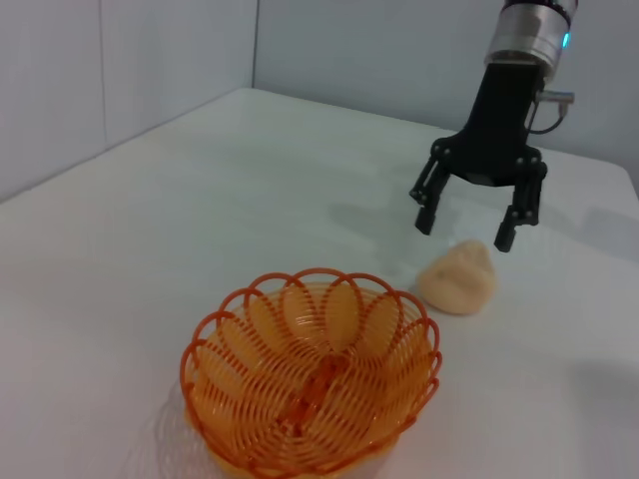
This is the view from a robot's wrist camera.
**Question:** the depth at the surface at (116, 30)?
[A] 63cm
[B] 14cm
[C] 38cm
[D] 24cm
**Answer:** A

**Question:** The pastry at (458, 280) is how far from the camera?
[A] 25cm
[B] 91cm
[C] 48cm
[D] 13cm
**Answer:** C

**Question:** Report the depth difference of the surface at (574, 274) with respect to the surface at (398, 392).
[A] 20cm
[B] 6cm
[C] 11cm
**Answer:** A

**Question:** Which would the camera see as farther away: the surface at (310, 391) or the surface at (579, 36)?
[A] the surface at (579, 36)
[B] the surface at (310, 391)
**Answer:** A

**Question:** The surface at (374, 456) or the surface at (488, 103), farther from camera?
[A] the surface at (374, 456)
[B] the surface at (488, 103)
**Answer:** B

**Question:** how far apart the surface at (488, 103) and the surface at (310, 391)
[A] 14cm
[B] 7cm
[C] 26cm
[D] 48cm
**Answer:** C

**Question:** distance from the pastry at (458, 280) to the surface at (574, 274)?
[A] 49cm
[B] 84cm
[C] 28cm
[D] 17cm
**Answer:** D

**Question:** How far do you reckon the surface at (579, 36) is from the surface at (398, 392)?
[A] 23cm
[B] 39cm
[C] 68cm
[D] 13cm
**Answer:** C

